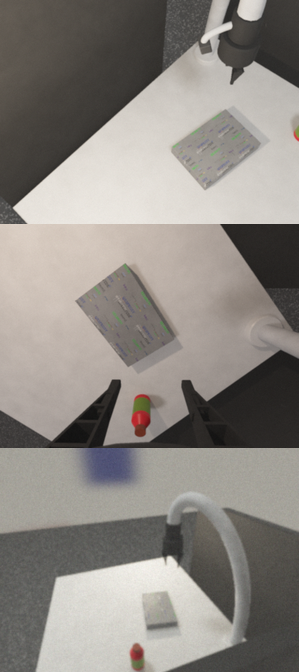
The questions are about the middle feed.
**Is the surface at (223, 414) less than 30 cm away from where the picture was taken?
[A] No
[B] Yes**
[A] No

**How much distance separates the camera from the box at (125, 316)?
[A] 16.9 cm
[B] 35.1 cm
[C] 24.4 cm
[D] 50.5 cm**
[B] 35.1 cm

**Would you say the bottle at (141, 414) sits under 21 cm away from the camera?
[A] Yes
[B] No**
[B] No

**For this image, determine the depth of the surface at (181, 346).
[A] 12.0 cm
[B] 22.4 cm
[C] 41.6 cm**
[C] 41.6 cm

